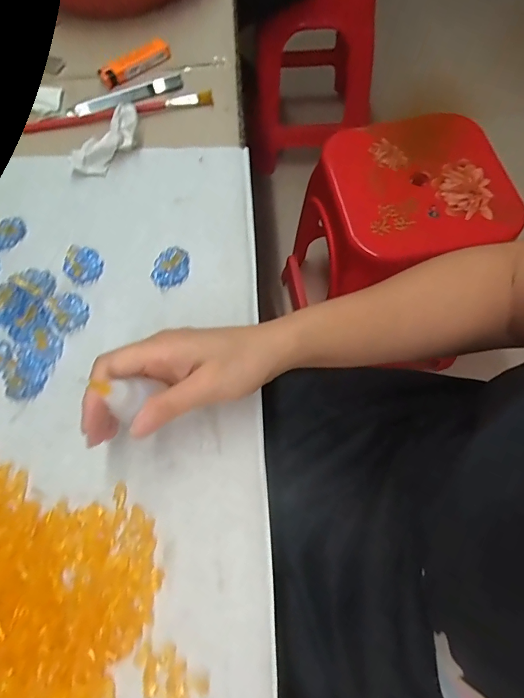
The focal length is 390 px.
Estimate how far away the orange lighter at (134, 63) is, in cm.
42.4
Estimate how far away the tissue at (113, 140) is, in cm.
37.8
